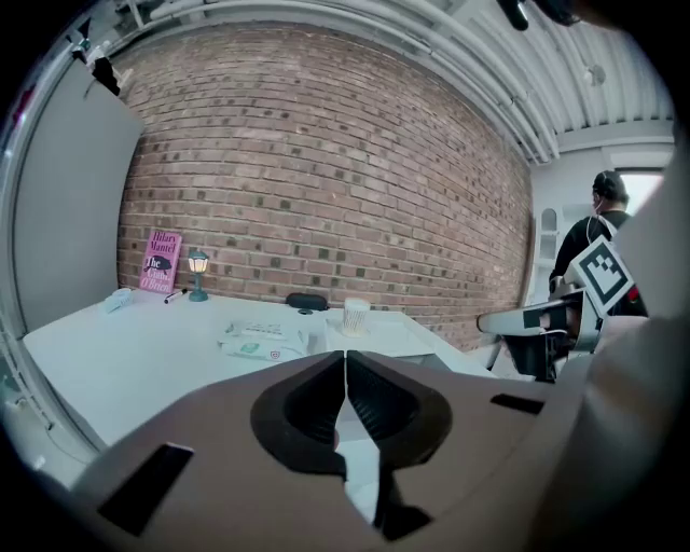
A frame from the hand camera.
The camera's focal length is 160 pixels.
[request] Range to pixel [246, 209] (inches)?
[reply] 22.0 inches.
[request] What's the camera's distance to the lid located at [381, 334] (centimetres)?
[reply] 36.0 centimetres.
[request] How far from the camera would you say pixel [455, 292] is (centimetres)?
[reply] 94.7 centimetres.
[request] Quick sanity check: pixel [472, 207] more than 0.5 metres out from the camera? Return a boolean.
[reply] True
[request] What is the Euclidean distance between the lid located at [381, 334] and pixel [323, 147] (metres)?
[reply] 0.748 metres.
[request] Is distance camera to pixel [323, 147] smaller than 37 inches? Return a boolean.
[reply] True
